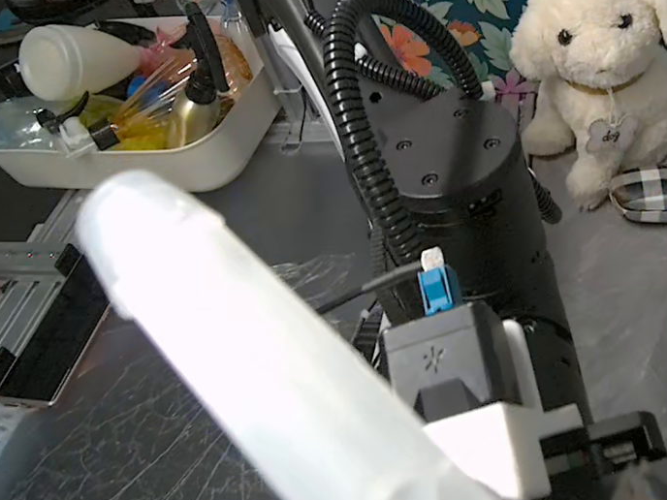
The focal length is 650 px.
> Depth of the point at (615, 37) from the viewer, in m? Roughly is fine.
around 0.50 m
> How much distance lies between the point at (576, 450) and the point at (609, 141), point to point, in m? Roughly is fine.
around 0.44 m
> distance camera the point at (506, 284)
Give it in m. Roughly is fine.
around 0.25 m
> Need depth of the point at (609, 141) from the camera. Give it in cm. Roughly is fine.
around 58 cm
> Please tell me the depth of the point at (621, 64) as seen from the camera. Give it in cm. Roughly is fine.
around 51 cm
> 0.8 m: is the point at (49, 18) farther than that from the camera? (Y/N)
Y
